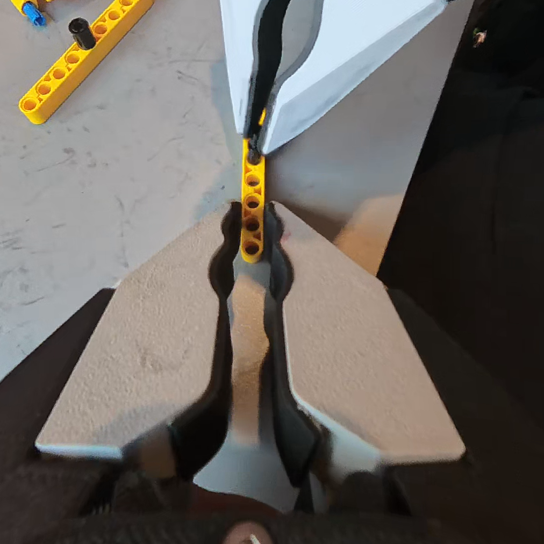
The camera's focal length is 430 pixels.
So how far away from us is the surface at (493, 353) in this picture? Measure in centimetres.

22.6

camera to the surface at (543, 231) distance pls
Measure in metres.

0.236

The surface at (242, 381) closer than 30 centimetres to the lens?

yes

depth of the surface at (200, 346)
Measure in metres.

0.082

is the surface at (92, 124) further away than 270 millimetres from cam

no

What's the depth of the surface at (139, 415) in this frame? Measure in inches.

2.7

